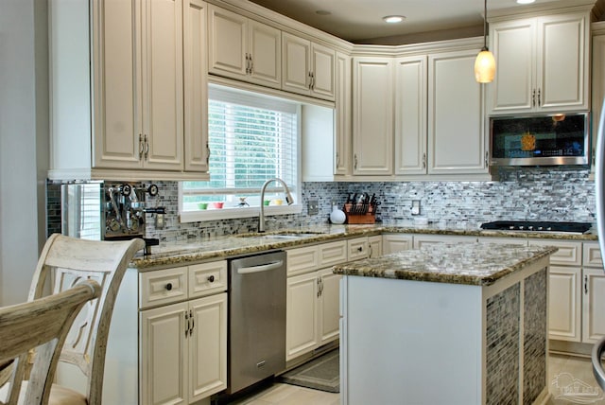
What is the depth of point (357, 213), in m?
5.33
